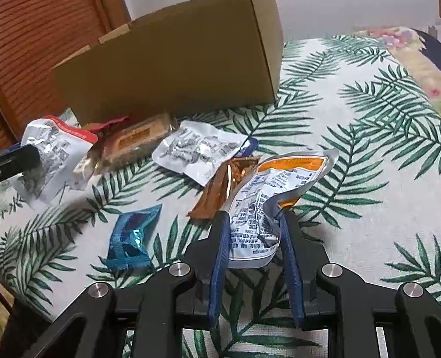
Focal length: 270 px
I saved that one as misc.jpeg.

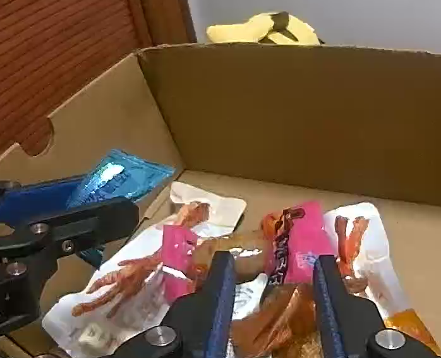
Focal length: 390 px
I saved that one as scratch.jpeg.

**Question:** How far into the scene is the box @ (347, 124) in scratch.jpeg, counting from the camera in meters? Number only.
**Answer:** 0.263

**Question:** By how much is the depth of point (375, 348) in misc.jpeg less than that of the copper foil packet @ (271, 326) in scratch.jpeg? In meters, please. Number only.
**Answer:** 0.136

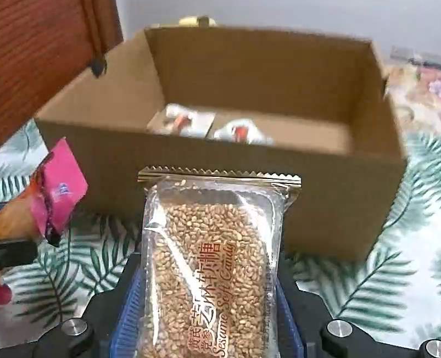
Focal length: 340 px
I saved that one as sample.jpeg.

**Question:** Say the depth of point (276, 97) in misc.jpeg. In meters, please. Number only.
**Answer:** 0.287

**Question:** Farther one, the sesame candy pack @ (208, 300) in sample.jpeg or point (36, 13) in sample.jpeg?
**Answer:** point (36, 13) in sample.jpeg

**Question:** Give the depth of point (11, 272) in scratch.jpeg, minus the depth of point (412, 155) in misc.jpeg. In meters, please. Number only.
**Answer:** -0.063

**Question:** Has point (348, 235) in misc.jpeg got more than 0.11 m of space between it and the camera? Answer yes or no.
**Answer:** Yes.

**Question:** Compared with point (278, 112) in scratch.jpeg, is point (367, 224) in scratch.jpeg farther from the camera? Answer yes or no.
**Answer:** No.

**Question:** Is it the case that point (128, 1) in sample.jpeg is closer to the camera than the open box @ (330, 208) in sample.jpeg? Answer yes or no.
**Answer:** No.

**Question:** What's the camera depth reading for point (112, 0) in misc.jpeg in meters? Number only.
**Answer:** 1.729

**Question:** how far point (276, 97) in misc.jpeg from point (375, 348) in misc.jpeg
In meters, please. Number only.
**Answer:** 0.276

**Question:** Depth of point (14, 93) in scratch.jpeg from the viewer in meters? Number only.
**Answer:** 0.793

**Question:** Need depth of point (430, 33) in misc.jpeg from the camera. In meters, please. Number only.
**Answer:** 1.264

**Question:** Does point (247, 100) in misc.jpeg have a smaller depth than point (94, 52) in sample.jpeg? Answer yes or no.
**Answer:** Yes.

